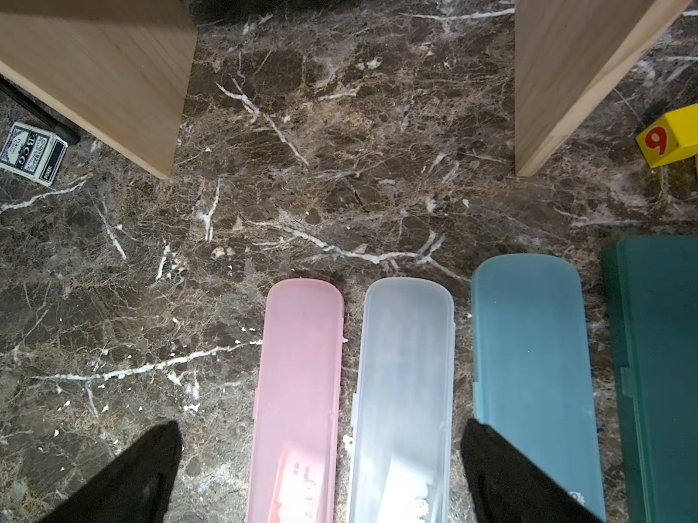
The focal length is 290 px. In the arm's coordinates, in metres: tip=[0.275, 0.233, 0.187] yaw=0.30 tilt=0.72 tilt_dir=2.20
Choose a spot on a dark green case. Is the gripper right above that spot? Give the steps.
Dark green case: at (662, 336)
Going straight down, the gripper lands at: (371, 374)
Error right in the picture ≈ 0.202 m
Error up in the picture ≈ 0.033 m
Picture right, in the arm's axes = (cos(yaw), sin(yaw)) = (cos(0.30), sin(0.30)) = (0.955, 0.296)
Picture up, in the arm's axes = (-sin(yaw), cos(yaw)) = (-0.296, 0.955)
Move = error right · picture right + error up · picture up = 0.202 · (0.955, 0.296) + 0.033 · (-0.296, 0.955) = (0.183, 0.091) m
New position = tip + move = (0.275, 0.233) + (0.183, 0.091) = (0.458, 0.324) m
Length of the move = √(0.183² + 0.091²) = 0.204 m
Lined up (within 0.02 m)? 0.204 ≥ 0.02, so no
